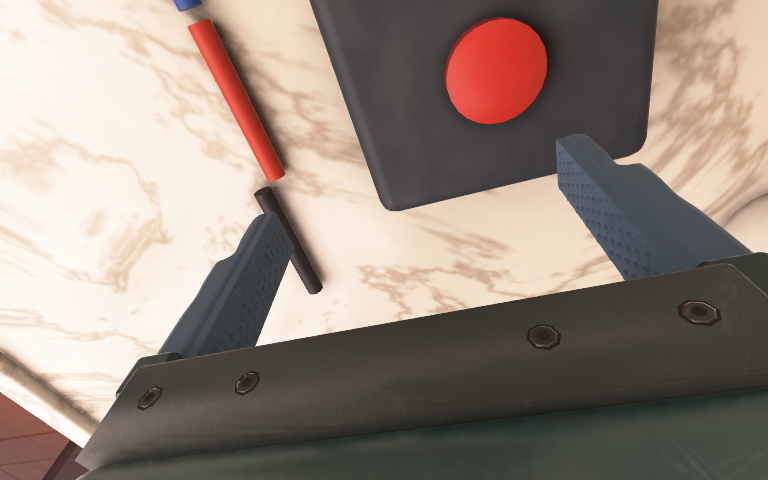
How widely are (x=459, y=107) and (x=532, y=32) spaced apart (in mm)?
51

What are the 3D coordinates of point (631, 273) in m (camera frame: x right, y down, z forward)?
(0.063, 0.009, 0.096)

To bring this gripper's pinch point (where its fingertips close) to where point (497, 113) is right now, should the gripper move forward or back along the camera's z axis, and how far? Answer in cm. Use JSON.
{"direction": "forward", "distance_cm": 6.4}

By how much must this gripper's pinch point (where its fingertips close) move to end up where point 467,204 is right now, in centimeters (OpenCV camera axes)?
(7.1, -1.8, 21.7)

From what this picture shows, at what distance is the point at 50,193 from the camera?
1.255 feet

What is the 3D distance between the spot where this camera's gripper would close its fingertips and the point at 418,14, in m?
0.12

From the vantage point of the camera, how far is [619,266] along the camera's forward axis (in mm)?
103

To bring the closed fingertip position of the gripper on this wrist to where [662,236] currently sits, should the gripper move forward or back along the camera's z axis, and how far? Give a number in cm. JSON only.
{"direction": "back", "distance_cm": 6.8}

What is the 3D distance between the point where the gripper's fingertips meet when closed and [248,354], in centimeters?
9.5

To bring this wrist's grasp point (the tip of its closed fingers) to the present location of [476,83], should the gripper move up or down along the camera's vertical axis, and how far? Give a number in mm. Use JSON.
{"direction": "up", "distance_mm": 68}

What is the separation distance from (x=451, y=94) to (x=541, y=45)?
0.05 m

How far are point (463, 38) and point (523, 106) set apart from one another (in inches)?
2.00

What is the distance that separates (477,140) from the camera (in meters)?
0.24

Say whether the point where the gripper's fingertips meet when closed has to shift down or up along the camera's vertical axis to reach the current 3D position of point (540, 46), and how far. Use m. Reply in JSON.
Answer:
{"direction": "up", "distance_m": 0.085}

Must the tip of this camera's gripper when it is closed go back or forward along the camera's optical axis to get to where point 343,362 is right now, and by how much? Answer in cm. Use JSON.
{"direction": "back", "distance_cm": 8.7}

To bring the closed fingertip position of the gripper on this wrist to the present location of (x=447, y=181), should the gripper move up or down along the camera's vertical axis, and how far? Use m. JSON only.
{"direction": "up", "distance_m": 0.023}

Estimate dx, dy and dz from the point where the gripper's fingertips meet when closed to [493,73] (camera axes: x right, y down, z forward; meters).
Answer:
(0.047, -0.072, 0.049)

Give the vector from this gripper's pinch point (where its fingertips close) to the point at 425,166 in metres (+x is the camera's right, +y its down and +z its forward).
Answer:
(0.017, -0.033, 0.100)

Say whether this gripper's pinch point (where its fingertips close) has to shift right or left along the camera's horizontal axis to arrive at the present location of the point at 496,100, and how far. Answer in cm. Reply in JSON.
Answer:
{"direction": "right", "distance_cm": 5.2}

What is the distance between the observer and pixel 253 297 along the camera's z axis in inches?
5.01
